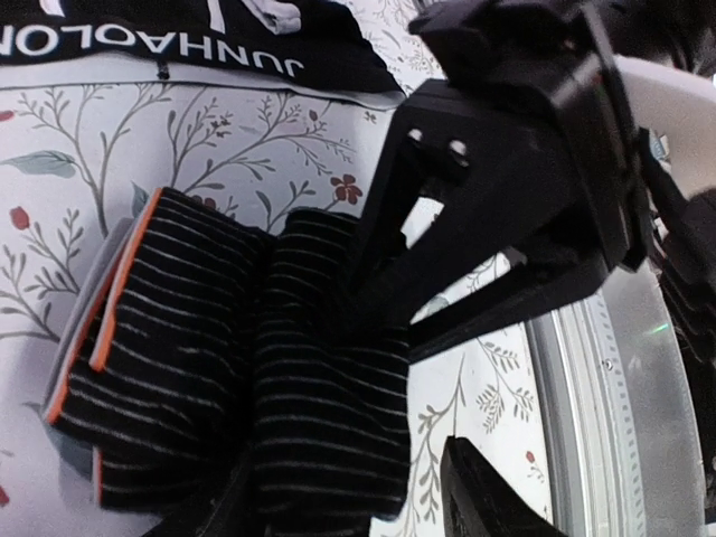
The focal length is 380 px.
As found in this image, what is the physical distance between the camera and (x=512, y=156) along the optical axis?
0.231 ft

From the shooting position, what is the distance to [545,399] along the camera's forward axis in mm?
230

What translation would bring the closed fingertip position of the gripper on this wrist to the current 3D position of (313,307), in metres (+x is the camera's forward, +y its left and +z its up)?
(0.012, 0.012, 0.040)

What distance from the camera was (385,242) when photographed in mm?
114

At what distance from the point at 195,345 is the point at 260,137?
0.114 metres

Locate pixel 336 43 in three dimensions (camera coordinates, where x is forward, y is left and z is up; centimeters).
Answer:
(23.4, 1.3, 15.3)

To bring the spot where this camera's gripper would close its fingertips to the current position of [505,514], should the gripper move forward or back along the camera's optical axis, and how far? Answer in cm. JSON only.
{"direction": "back", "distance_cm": 3.7}

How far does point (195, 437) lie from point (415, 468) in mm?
93

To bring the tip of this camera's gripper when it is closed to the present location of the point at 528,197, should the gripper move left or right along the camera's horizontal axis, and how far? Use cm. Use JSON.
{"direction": "right", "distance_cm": 3.7}

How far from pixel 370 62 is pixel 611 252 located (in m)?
0.208

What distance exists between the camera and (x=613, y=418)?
0.239m

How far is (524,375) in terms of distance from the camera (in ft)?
0.642

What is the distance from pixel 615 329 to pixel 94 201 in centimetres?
41.1

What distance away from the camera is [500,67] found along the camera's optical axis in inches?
2.82

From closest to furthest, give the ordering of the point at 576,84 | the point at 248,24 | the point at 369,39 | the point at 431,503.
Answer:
the point at 576,84 < the point at 431,503 < the point at 248,24 < the point at 369,39

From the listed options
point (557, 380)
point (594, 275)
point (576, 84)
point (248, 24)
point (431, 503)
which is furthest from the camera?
point (557, 380)

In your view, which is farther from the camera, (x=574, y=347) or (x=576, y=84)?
(x=574, y=347)

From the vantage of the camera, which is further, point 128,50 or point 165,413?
point 128,50

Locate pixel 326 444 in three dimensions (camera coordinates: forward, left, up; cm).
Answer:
(7.7, 0.6, -4.0)

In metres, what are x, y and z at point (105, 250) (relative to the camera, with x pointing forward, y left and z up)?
(0.102, 0.078, 0.004)

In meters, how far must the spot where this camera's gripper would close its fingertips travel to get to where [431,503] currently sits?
0.062

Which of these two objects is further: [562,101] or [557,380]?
[557,380]

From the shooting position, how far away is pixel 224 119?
0.513 ft

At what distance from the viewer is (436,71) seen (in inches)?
13.15

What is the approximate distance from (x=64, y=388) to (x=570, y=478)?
0.267 m

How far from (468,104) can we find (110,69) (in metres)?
0.148

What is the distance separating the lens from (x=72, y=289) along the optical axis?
0.093 meters
